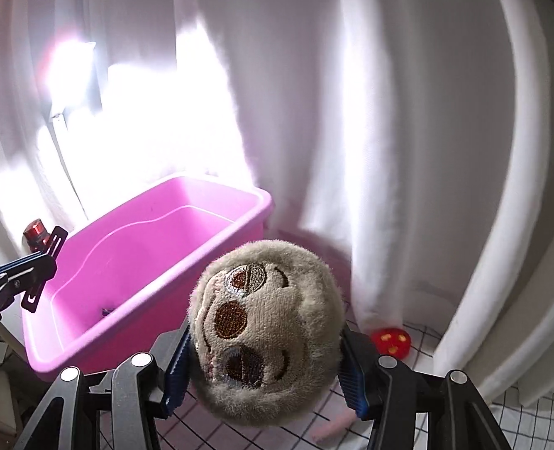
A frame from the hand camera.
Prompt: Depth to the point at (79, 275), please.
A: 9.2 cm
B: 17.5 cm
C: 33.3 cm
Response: C

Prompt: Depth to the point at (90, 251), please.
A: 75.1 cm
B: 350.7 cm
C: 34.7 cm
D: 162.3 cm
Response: C

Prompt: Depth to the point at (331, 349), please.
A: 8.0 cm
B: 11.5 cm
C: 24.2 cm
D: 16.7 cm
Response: A

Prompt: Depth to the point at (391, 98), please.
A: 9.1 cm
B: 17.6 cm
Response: B

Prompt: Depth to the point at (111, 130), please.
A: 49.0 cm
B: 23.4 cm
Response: A

